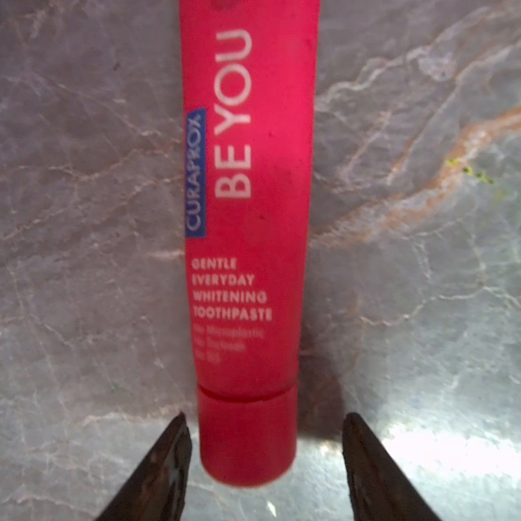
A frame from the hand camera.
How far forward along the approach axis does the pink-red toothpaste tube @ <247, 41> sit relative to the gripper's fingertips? 1.1 in.
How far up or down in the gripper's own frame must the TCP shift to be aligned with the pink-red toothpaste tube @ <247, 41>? 4.0 in up.
